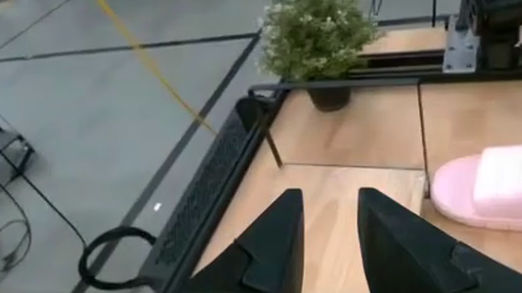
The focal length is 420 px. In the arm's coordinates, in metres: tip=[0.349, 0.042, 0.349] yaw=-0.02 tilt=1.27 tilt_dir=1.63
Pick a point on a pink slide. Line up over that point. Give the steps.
Pink slide: at (513, 188)
Spot straight below the gripper: below the picture
Gap right in the picture ~ 0.161 m
Gap up in the picture ~ 0.244 m
Picture right, in the arm's axes = (cos(yaw), sin(yaw)) = (cos(-0.02), sin(-0.02)) = (1.000, -0.020)
Picture up, in the arm's axes = (-sin(yaw), cos(yaw)) = (0.020, 1.000)
Move = gap right * picture right + gap up * picture up = 0.161 * (1.000, -0.020) + 0.244 * (0.020, 1.000) = (0.166, 0.241) m
New position = tip + move = (0.349, 0.042) + (0.166, 0.241) = (0.515, 0.283) m
Length of the move = sqrt(0.166**2 + 0.241**2) = 0.293 m
Already lined up (within 0.02 m)? 0.293 >= 0.02, so no
